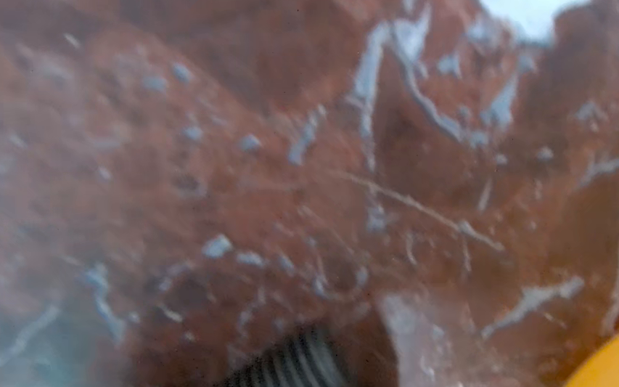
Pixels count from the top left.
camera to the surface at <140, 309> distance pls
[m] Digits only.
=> 0.090
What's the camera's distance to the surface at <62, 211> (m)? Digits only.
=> 0.082
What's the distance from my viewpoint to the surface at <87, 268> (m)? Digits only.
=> 0.086
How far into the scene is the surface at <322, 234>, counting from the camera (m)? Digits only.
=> 0.085
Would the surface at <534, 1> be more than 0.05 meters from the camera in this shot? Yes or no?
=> Yes.
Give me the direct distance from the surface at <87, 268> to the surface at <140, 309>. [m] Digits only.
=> 0.011
